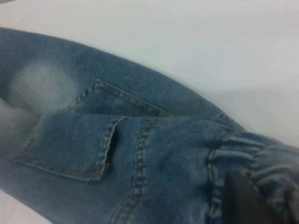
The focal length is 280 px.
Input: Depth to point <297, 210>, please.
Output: 10.9 centimetres
